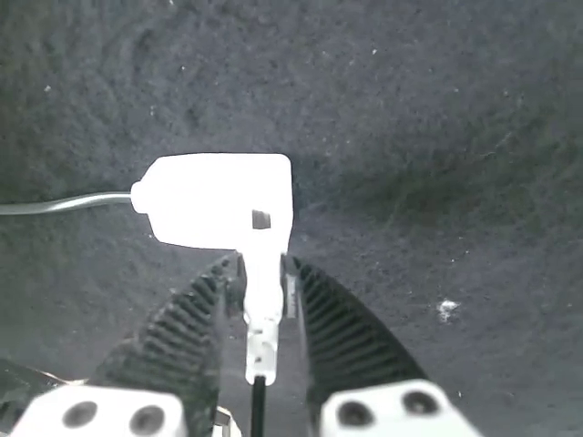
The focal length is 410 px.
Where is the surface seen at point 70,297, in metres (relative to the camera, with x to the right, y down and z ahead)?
(-0.109, 0.043, 0.210)

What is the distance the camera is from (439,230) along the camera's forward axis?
15.3 centimetres

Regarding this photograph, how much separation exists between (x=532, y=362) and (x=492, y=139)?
0.397ft

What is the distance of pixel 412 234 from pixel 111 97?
117 millimetres

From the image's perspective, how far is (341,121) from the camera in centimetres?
13.3

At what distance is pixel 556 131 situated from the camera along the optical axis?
12.6cm

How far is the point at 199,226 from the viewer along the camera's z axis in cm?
14.8

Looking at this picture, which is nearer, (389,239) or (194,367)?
(194,367)

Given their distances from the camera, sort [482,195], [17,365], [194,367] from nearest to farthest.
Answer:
[194,367]
[482,195]
[17,365]

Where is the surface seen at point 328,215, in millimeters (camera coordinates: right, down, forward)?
(16, 1, 156)

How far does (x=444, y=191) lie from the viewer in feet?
0.470

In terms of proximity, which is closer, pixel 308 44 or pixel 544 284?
pixel 308 44

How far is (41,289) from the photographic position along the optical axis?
8.23 inches

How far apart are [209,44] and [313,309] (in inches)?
3.25

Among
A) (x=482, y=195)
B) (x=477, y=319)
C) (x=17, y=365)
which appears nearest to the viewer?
(x=482, y=195)

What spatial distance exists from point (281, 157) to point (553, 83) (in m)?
0.083

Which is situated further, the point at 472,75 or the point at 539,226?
the point at 539,226

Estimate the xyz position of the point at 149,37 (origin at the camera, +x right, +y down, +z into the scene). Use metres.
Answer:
(-0.041, -0.052, 0.125)

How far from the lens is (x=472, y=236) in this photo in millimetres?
153

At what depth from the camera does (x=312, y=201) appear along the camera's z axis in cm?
15.3

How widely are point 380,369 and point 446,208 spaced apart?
0.080 meters

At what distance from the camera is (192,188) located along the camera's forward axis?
0.467ft

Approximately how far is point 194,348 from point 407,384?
0.045 meters
